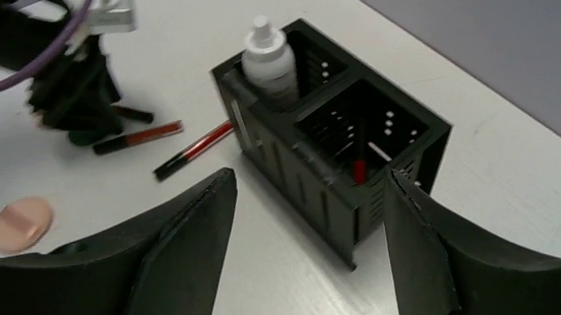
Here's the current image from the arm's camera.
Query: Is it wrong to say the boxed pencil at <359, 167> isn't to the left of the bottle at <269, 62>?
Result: No
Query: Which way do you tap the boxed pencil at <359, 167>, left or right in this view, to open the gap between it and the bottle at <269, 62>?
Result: Right
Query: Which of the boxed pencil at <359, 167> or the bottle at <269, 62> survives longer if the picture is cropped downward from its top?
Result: The boxed pencil
